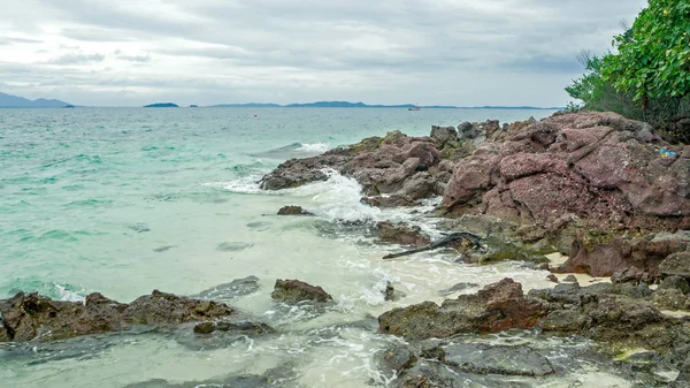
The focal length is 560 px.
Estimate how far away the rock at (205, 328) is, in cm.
797.3
